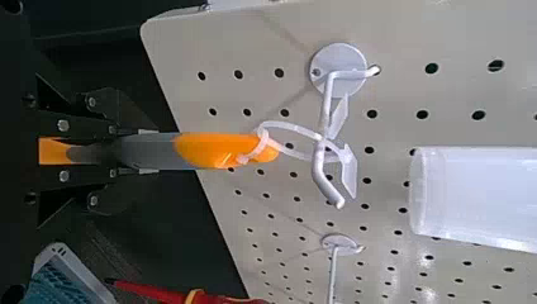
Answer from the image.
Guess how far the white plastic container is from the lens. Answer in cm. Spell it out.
eight centimetres

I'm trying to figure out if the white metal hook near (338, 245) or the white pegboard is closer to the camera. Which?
the white pegboard

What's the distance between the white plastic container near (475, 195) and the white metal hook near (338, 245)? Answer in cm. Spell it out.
twenty centimetres

